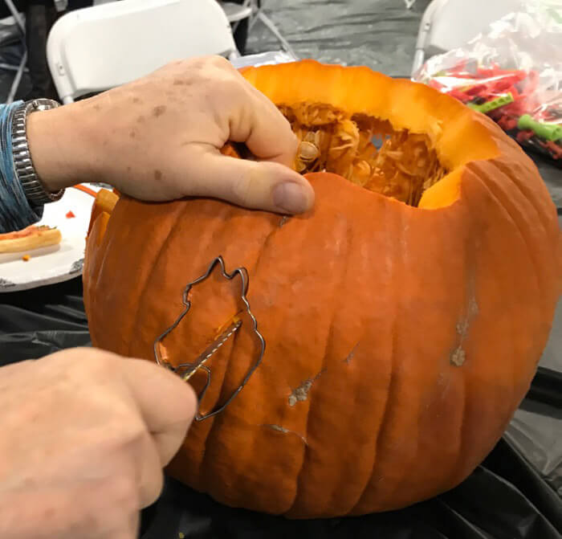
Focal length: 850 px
depth from camera for the pumpkin seen at (347, 301)
[inches]
=> about 18.7 in
depth from camera for the silver watch
[inches]
=> about 21.6 in
depth from camera for the cat-shaped cookie cutter seen at (217, 341)
[inches]
=> about 18.8 in
depth from camera for the green plastic piece seen at (492, 104)
[inches]
=> about 37.6 in
depth from camera for the surface at (26, 432)
[inches]
=> about 13.2 in
depth from camera for the surface at (355, 310)
[inches]
=> about 18.7 in
